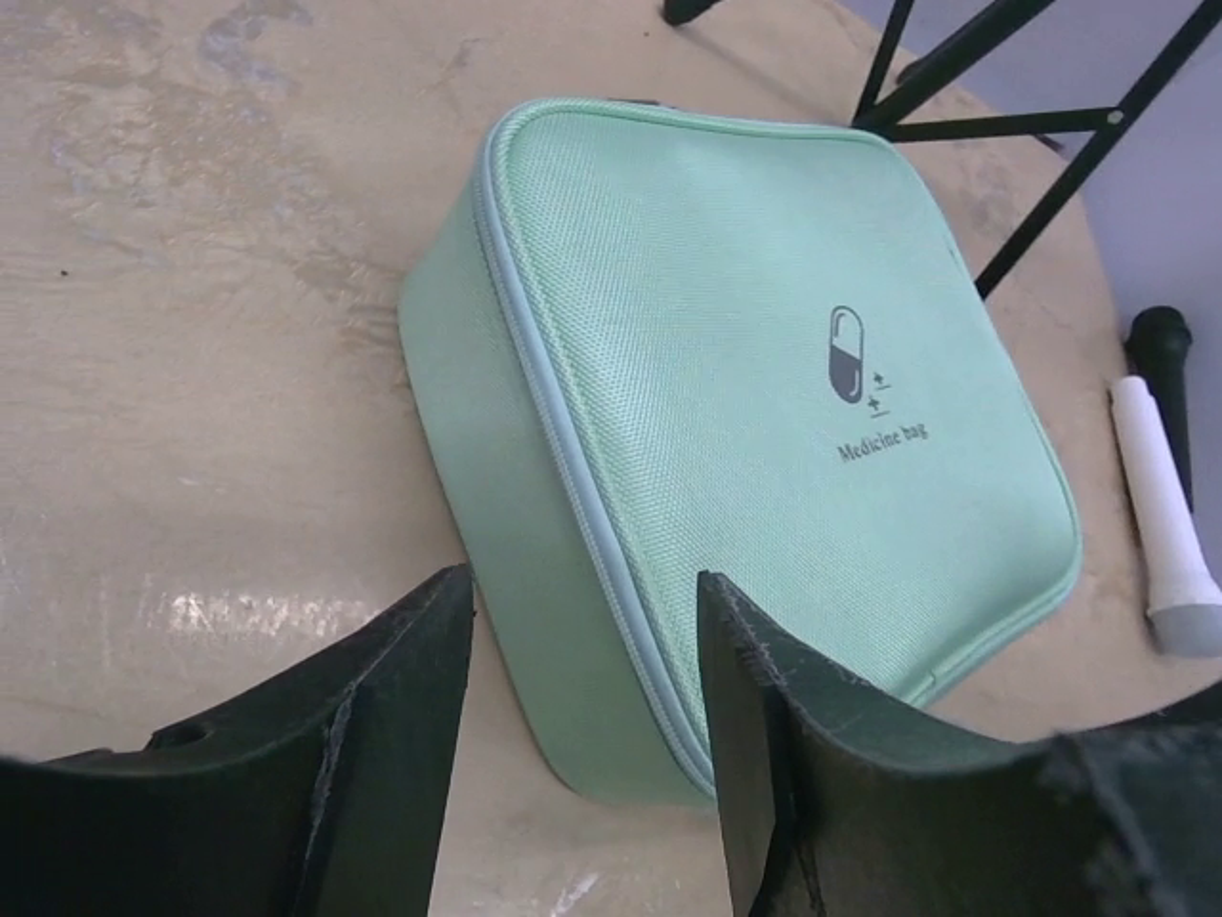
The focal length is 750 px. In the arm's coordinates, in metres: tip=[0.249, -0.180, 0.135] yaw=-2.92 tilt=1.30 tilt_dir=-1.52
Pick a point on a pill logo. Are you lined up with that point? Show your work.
Pill logo: at (846, 342)
Going straight down, the gripper lands at: (393, 665)
Offset right in the image ≈ 0.122 m
Offset up in the image ≈ 0.113 m
Image right, in the arm's axes = (cos(yaw), sin(yaw)) = (cos(-2.92), sin(-2.92)) = (-0.976, -0.220)
Image up, in the arm's axes = (-sin(yaw), cos(yaw)) = (0.220, -0.976)
Move = offset right × image right + offset up × image up = 0.122 × (-0.976, -0.220) + 0.113 × (0.220, -0.976) = (-0.094, -0.137) m
New position = tip + move = (0.249, -0.180) + (-0.094, -0.137) = (0.155, -0.317) m
Distance to move = √((-0.094)² + (-0.137)²) = 0.166 m
Lined up (within 0.02 m)? 0.166 ≥ 0.02, so no
